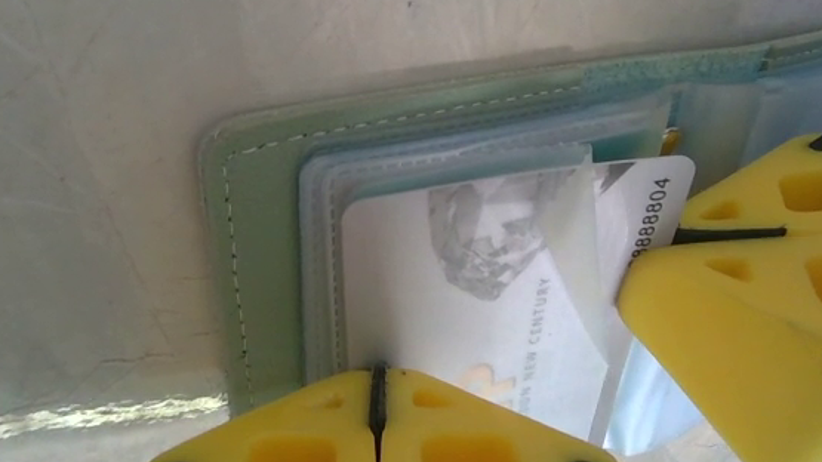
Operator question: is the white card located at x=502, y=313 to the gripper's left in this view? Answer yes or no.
No.
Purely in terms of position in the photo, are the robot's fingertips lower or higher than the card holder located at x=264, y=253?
The robot's fingertips are lower in the photo.
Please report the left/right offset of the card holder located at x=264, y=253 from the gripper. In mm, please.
16 millimeters to the left.
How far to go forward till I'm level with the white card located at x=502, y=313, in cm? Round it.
1 centimeter.
